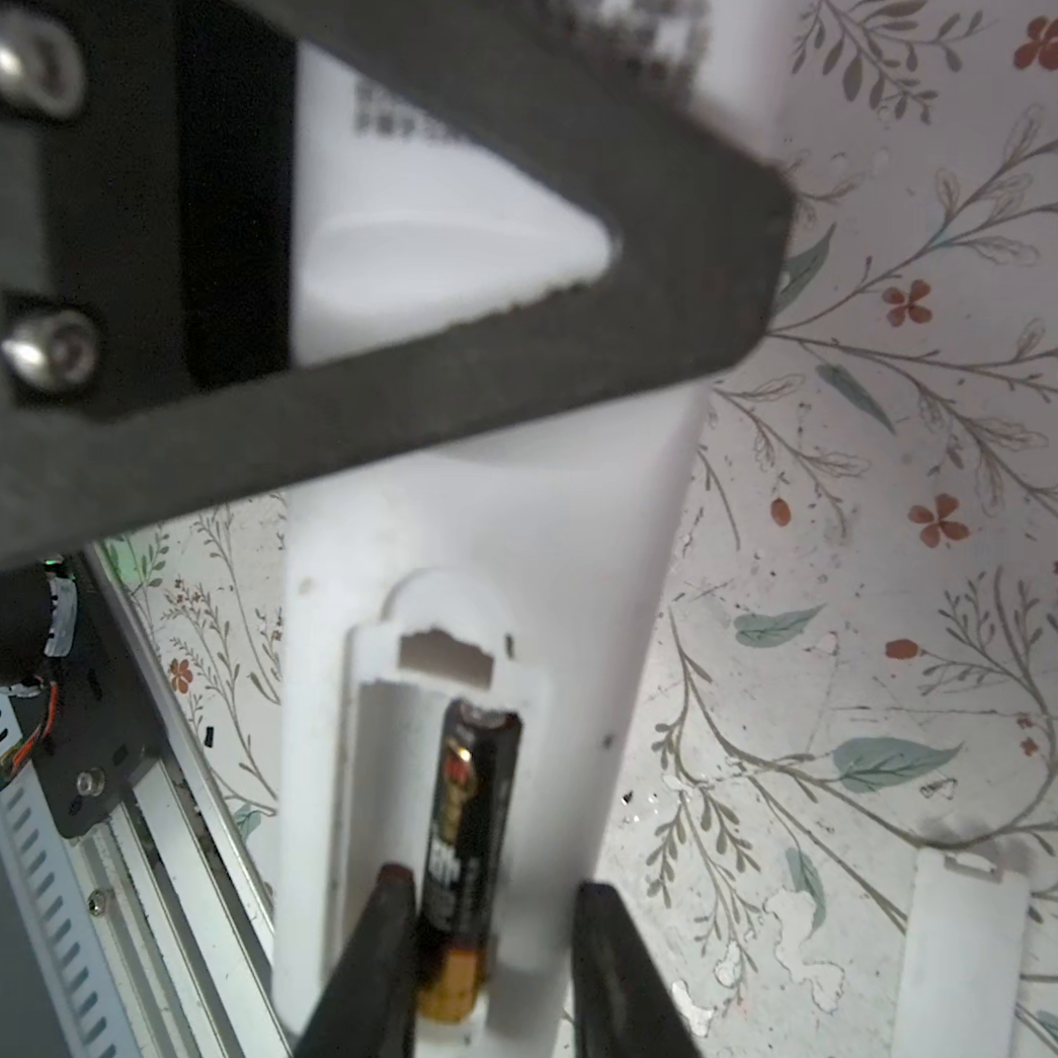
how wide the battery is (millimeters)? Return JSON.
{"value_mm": 10}
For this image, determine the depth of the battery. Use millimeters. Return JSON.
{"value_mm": 88}
